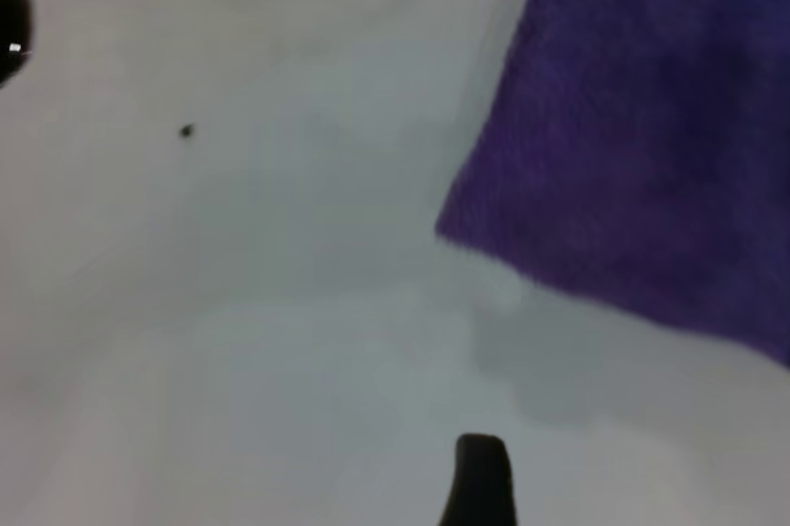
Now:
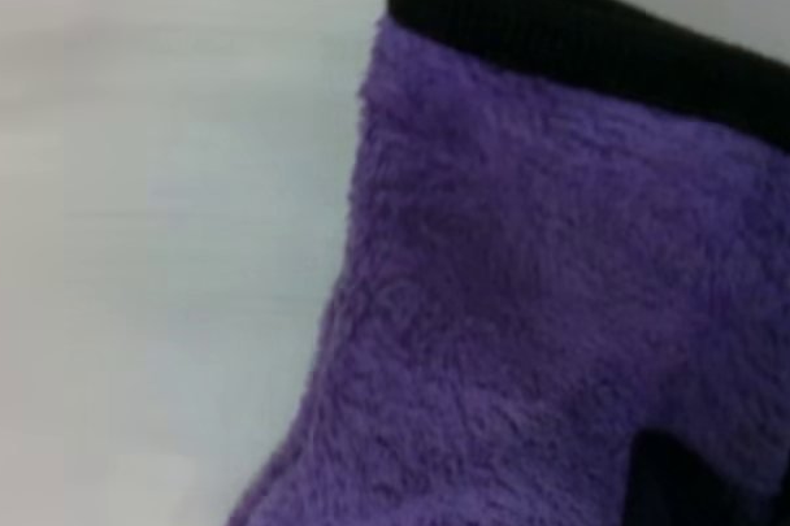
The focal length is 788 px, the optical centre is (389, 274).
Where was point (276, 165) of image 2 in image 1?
out of view
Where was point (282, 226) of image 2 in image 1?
out of view
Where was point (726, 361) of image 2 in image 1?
out of view
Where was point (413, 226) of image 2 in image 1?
out of view
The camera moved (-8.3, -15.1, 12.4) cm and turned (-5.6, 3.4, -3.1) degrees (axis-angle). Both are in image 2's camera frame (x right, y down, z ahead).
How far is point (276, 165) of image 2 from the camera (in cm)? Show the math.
Same point in image 1: out of view, so can't triangulate
Depth by eye ≈ 12.8 cm
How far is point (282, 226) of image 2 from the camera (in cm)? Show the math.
Same point in image 1: out of view, so can't triangulate
Depth by eye ≈ 12.9 cm
